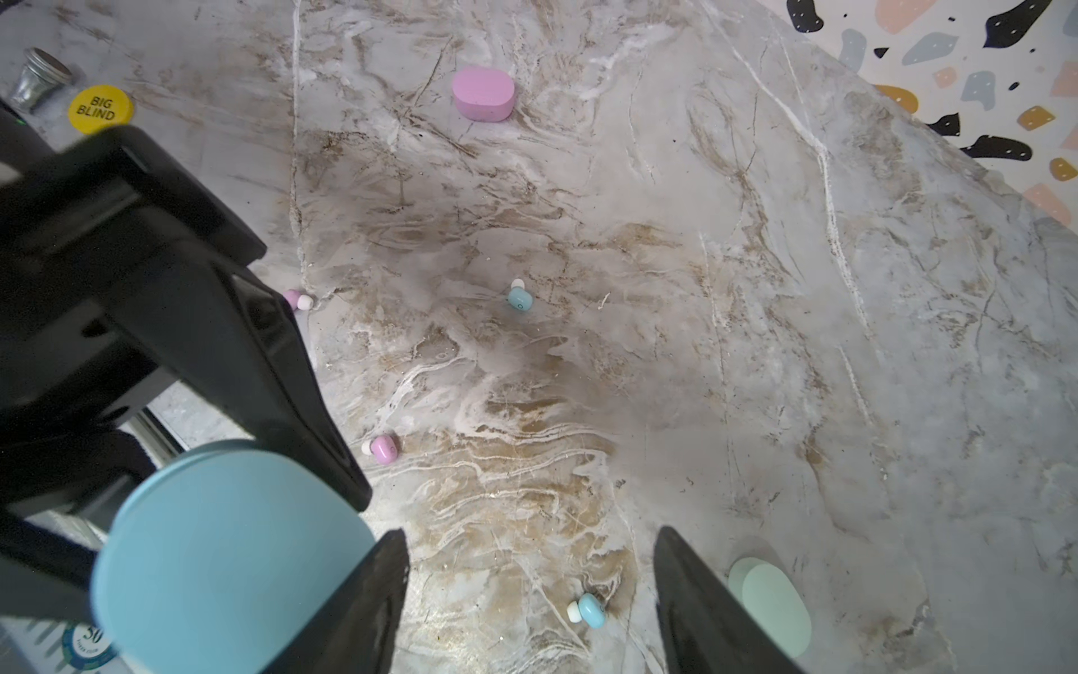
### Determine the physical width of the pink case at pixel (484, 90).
about 0.057 m

